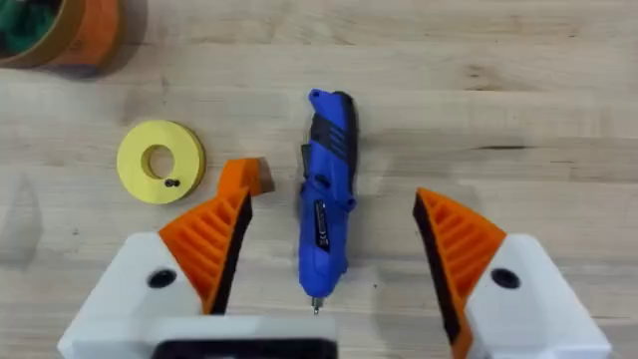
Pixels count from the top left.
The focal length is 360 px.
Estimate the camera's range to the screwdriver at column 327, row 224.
13.6 in
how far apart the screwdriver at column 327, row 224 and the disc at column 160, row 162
7.7 in
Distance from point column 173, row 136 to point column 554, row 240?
16.1 in
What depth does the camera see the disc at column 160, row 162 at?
15.5 in
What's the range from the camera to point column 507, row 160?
14.8 in
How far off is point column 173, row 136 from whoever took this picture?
14.9 in
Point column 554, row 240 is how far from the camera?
14.8 in
